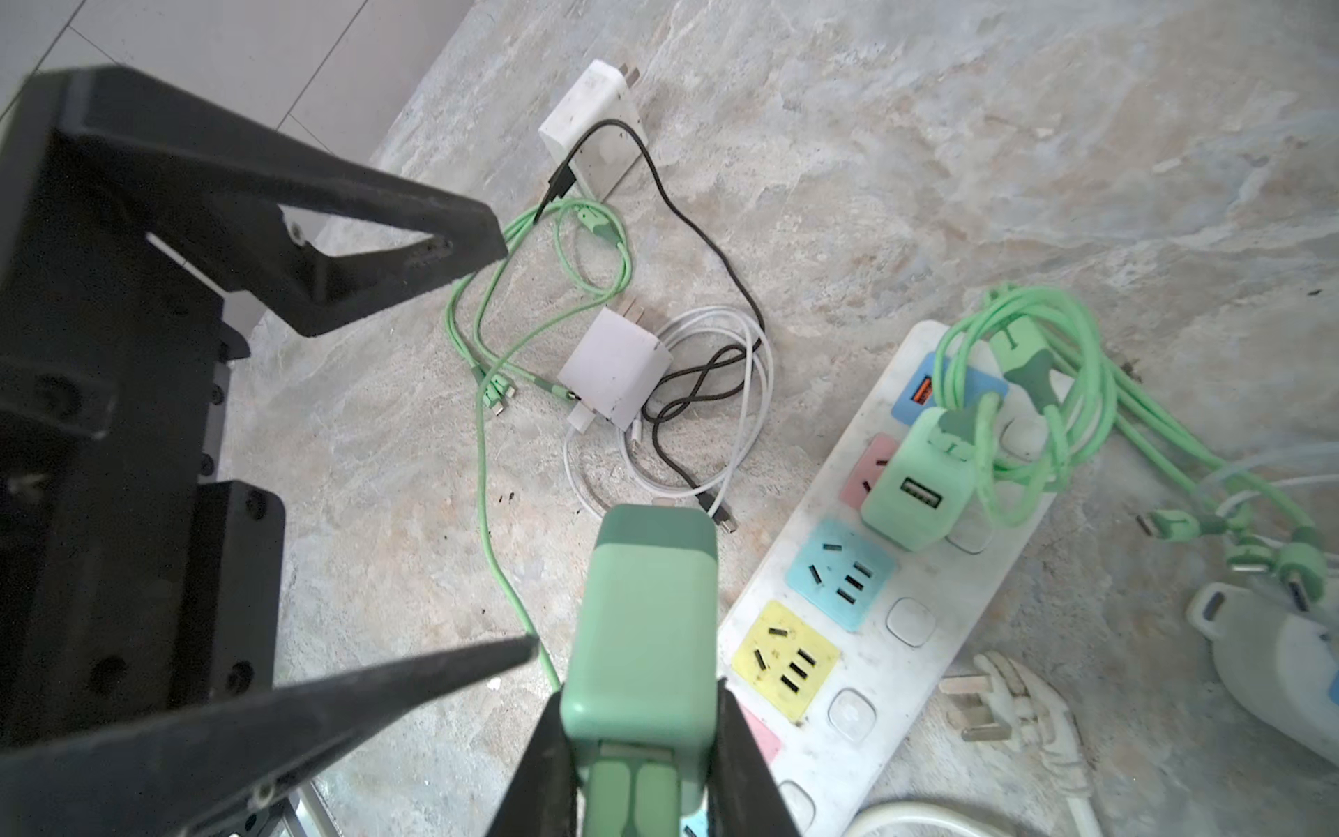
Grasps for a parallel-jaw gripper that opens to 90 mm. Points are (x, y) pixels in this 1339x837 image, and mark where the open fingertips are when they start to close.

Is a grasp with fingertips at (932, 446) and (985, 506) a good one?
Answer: No

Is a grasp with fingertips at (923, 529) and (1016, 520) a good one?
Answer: Yes

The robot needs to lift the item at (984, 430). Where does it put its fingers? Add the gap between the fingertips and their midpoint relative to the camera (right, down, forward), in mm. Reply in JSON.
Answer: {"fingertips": [[902, 479], [1020, 473]], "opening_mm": 30, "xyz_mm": [94, 7, 140]}

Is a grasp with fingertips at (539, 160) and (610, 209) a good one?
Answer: Yes

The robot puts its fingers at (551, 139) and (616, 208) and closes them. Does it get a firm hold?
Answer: Yes

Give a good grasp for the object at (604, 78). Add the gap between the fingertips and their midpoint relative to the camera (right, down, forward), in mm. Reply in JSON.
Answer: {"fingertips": [[541, 188], [656, 118]], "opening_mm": 89, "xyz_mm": [-33, -190, 322]}

